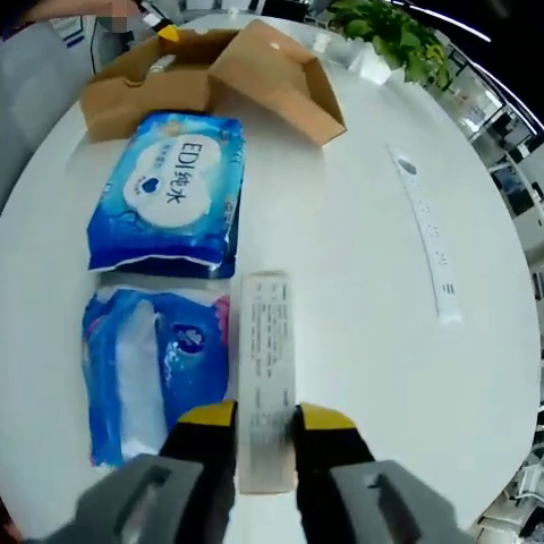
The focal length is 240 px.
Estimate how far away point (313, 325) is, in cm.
19.3
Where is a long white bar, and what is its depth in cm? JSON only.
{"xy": [427, 232], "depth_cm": 26.7}
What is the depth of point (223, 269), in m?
0.176
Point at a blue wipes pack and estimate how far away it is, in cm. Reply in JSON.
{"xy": [172, 193], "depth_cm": 16.1}
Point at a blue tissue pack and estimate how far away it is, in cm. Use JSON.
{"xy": [150, 368], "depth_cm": 10.1}
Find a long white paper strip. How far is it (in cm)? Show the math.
Location: (266, 374)
Edges: (238, 383), (295, 383)
Apparent size = 295 − 238 = 57 px
Real size ≈ 2.7 cm
Distance from the camera = focal length × real size ÷ apparent size = 240 × 2.7 ÷ 57 = 11.4 cm
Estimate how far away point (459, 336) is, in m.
0.233
